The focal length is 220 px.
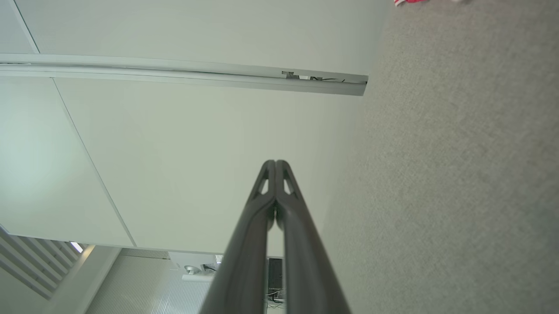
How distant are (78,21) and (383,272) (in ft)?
3.047

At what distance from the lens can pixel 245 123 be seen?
75.2cm

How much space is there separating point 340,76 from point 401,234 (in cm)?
54.0

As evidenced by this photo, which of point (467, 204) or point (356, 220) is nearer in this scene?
point (467, 204)

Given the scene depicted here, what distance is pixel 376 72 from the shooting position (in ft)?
1.103

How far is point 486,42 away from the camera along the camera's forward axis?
0.145m

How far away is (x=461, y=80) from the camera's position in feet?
0.542

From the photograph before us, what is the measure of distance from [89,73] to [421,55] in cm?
88.2

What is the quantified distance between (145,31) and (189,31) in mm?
127

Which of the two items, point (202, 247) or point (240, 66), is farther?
point (202, 247)

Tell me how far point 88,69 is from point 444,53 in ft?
2.955

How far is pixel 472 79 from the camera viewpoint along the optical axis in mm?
155

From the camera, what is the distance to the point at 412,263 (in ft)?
0.676

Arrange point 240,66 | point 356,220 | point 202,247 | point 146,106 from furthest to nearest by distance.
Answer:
point 202,247
point 146,106
point 240,66
point 356,220

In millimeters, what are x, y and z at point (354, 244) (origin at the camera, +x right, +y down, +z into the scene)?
(126, 151, 350)

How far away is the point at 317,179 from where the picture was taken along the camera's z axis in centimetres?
89.0

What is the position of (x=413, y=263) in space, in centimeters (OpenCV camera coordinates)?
(13.3, 10.8, 20.5)

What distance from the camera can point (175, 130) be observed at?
774 mm

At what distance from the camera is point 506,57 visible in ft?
0.427

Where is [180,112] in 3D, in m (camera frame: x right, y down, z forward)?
(-0.337, -0.144, 0.736)

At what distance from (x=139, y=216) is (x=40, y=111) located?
0.592 meters

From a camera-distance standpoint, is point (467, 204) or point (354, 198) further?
point (354, 198)

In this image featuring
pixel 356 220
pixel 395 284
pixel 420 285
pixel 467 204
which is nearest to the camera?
pixel 467 204
